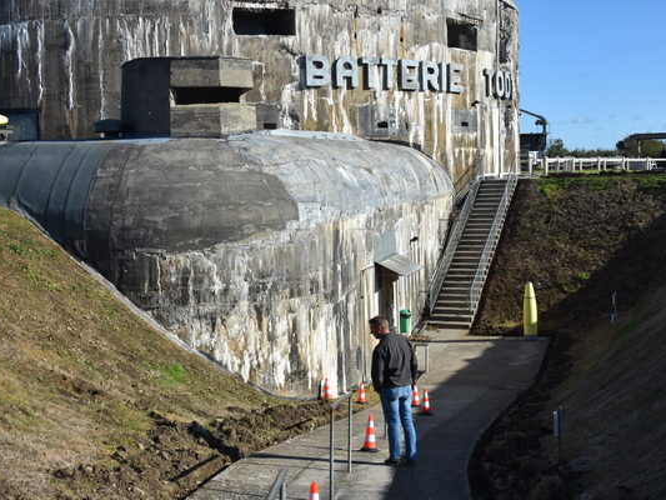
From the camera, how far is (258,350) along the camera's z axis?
19.1 metres

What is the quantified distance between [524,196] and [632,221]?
4337 mm

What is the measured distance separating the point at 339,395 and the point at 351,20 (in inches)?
662

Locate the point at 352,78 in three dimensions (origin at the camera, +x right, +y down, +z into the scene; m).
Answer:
(0.64, -5.49, 34.91)

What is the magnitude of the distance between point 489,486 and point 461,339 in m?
17.5

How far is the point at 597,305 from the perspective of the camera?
31097mm

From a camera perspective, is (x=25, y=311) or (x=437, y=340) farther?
(x=437, y=340)

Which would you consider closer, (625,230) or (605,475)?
(605,475)

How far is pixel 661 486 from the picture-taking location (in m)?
9.92

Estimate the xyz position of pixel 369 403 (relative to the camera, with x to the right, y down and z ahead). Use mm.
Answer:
(689, 2911, 20804)

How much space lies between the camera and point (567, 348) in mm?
27708

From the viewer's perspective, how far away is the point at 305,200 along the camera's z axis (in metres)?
20.7

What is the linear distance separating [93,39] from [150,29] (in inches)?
70.6

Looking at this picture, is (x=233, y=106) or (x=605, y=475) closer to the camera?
(x=605, y=475)

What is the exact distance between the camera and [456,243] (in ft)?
114

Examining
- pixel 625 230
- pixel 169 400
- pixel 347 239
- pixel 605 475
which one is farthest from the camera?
pixel 625 230

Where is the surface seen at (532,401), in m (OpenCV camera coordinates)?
(3.47, 2.64, 19.03)

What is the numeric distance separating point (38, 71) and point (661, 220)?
19.9 m

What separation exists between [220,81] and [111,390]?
9960mm

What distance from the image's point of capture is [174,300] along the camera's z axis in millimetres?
18556

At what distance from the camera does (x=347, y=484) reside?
12.6 metres

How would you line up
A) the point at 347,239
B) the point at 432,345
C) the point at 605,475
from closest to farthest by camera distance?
1. the point at 605,475
2. the point at 347,239
3. the point at 432,345

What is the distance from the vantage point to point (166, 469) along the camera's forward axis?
40.6ft
